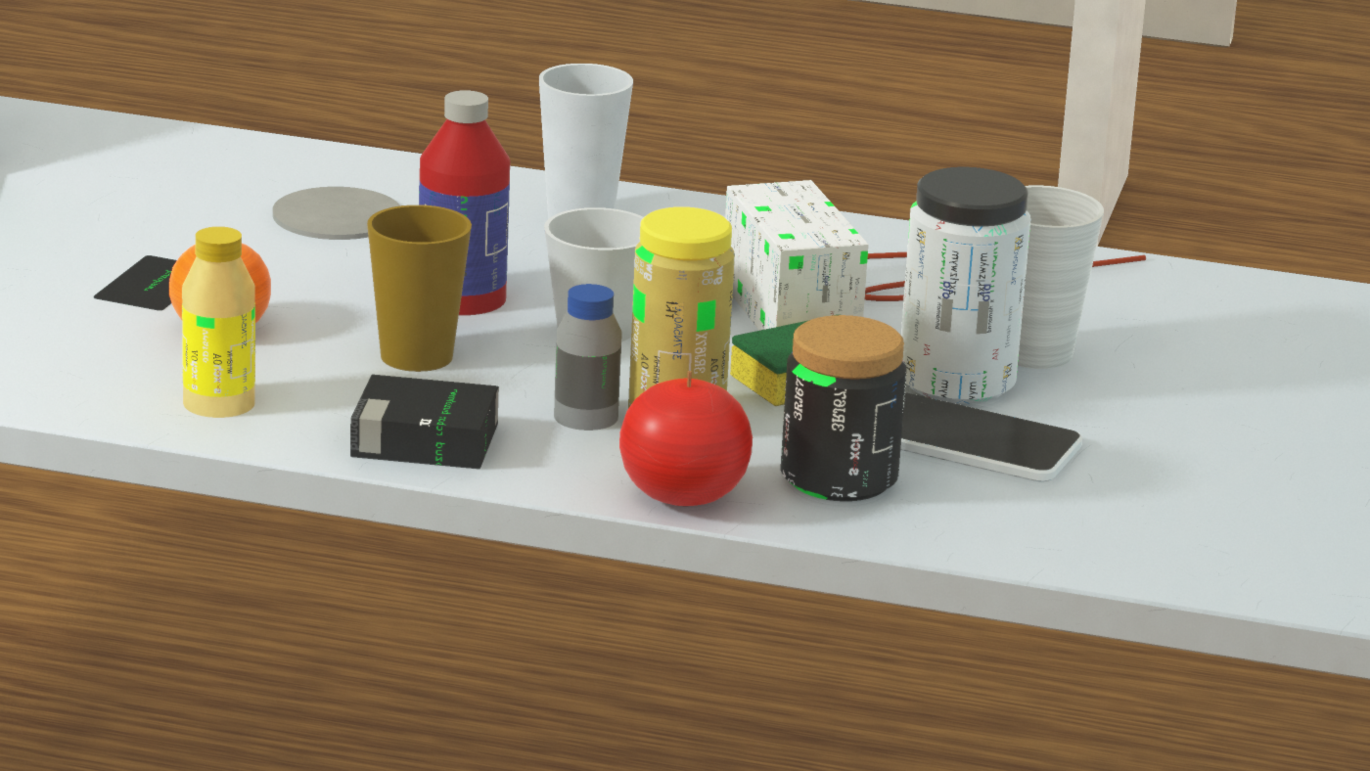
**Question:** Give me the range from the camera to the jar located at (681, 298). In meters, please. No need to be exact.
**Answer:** 2.5 m

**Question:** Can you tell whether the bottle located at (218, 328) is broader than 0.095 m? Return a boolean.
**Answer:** false

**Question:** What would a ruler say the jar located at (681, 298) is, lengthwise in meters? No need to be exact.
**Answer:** 0.1 m

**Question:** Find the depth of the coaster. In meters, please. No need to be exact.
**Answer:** 2.9 m

